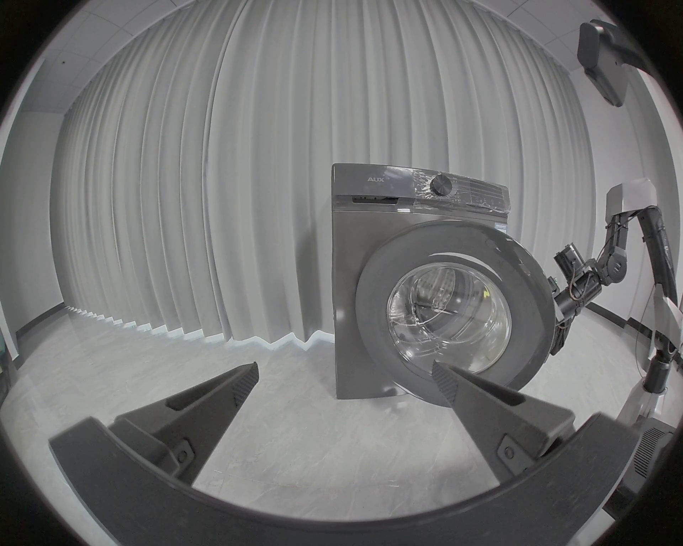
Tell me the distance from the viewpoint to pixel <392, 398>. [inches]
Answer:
26.6 in
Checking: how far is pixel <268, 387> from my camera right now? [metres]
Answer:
0.724 m
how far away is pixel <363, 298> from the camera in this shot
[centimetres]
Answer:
50.4 cm
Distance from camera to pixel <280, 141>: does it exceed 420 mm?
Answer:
yes
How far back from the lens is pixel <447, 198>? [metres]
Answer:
0.454 m
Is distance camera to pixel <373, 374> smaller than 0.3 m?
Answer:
no
